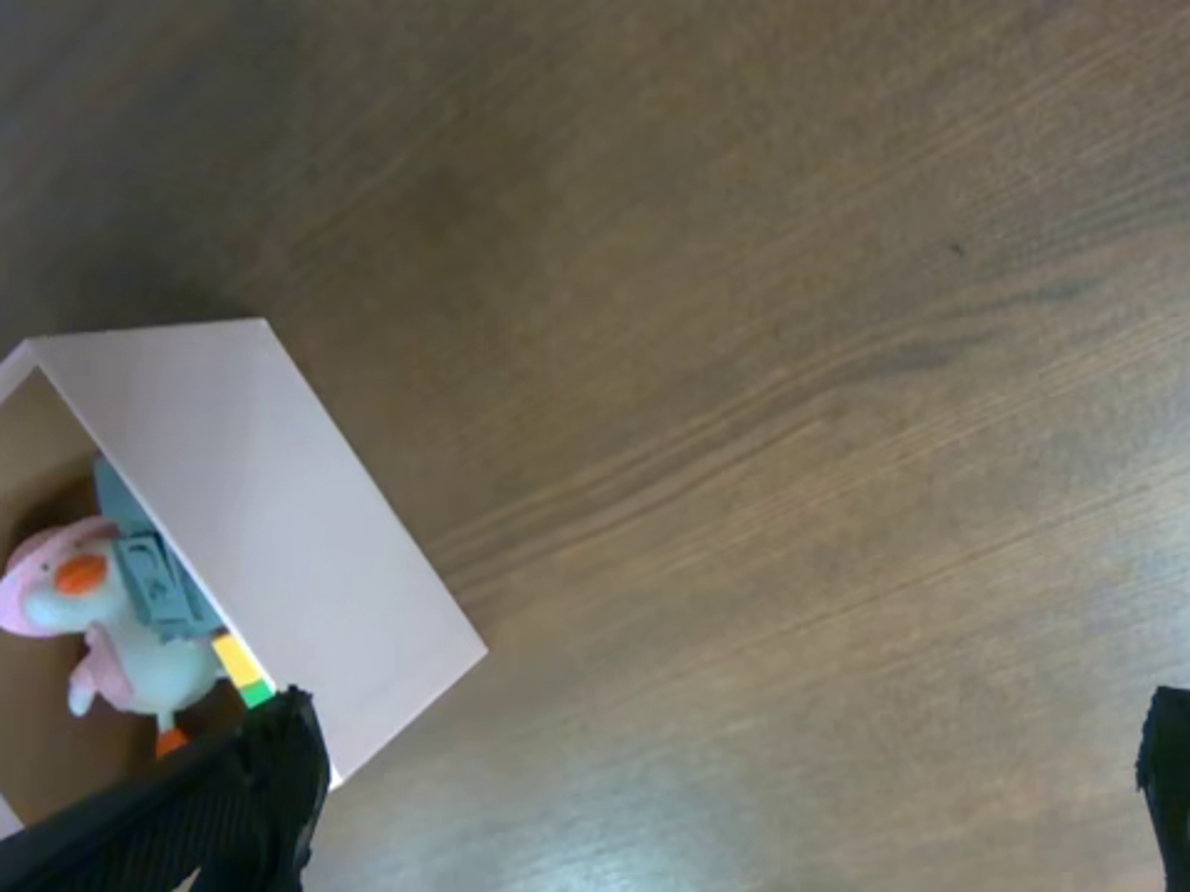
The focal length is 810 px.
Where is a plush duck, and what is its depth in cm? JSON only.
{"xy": [63, 595], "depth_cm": 37.0}
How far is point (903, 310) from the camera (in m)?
0.298
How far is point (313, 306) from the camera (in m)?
0.358
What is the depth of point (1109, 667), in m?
0.307
